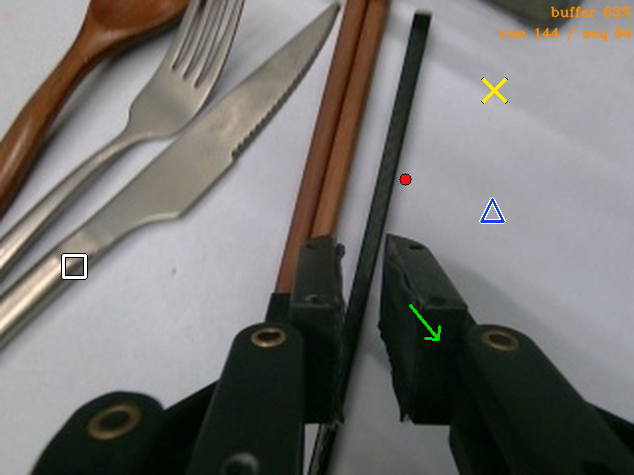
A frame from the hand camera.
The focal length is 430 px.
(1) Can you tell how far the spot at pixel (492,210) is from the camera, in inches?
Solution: ~5.0 inches
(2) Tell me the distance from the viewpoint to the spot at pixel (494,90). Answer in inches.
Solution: ~5.6 inches
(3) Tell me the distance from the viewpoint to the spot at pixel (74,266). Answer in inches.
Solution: ~5.2 inches
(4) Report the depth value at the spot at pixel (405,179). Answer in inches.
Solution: ~5.3 inches
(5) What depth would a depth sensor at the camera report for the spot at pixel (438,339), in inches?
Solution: ~2.8 inches
